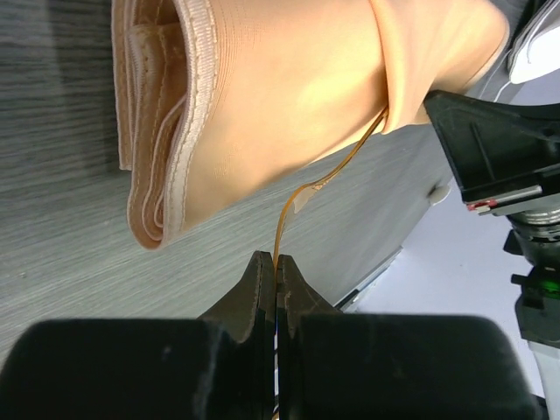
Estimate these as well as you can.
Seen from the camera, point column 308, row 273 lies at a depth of 37 cm.
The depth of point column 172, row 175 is 9 cm.
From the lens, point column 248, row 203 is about 19 cm away.
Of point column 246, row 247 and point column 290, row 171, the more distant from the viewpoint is point column 246, row 247.
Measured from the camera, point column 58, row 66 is 8 cm away.
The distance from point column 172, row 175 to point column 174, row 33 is 4 cm.
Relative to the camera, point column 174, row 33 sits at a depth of 9 cm.
